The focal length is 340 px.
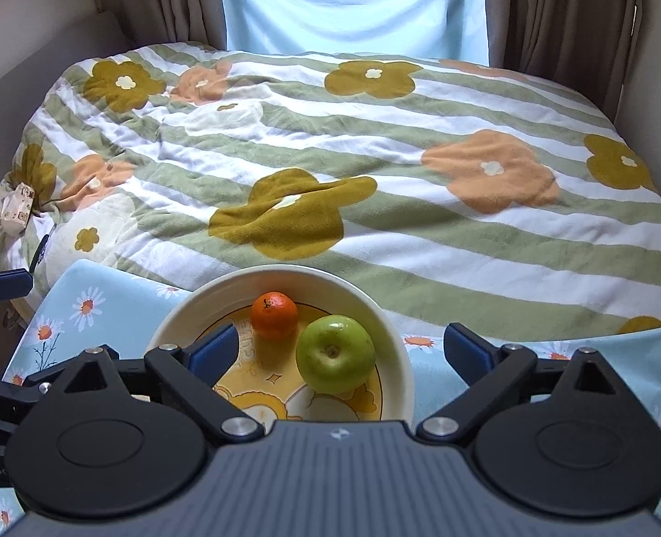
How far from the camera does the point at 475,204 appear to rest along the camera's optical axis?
0.546 m

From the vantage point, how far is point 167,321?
0.245m

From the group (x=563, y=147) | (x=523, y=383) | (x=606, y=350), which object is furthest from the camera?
(x=563, y=147)

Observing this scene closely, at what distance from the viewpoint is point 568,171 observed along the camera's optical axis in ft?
1.911

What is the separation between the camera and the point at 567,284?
0.435 meters

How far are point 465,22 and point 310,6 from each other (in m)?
0.620

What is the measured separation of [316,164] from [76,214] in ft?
1.945

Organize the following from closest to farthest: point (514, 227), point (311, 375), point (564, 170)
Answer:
point (311, 375) < point (514, 227) < point (564, 170)

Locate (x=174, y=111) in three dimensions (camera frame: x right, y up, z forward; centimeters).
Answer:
(-48.6, 47.6, 89.3)

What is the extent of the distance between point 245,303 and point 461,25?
1.325 meters

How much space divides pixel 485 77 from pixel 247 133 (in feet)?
2.237

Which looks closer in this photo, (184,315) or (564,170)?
(184,315)

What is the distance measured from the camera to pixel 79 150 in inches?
30.32

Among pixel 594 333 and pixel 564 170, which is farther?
pixel 564 170

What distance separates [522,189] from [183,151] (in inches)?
30.49

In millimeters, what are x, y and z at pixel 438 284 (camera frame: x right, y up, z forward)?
(157, -24, 482)

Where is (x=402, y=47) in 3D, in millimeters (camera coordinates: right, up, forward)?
(283, 867, 1118)

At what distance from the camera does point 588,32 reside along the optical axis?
0.690 metres

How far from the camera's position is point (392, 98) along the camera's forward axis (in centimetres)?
77.0

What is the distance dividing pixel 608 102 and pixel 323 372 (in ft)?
4.308

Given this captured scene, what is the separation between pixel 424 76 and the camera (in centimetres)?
80.7

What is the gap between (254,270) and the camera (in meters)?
0.264

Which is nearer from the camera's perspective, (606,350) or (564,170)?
(606,350)
